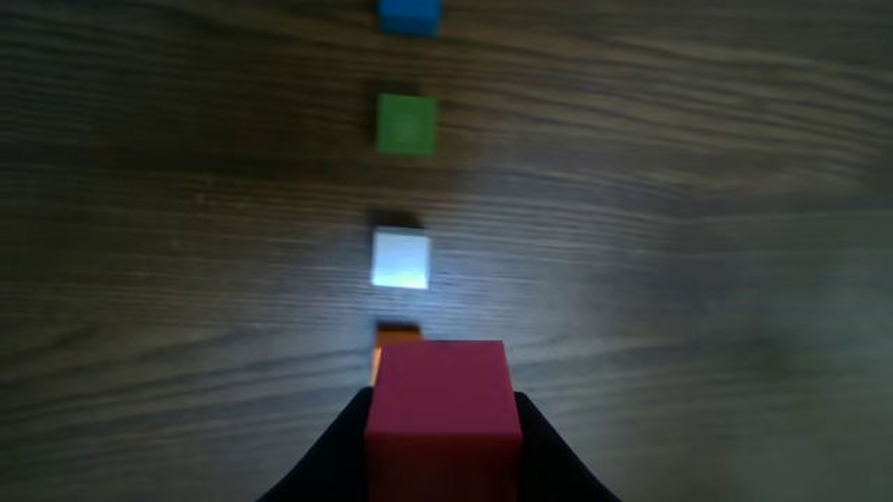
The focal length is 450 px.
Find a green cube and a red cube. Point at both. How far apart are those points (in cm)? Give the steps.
Green cube: at (408, 112), depth ~ 20.3 cm
Red cube: at (441, 426), depth ~ 7.4 cm
Offset across the image ~ 9.2 cm
Depth offset = 20.3 - 7.4 = 12.9 cm
Straight-line distance = sqrt(offset across the image**2 + depth offset**2) = sqrt(9.2**2 + 12.9**2) = 15.8 cm
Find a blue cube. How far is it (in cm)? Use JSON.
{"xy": [405, 23], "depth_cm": 20.6}
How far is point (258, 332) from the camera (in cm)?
24.1
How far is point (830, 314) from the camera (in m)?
0.277
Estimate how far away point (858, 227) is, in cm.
26.8
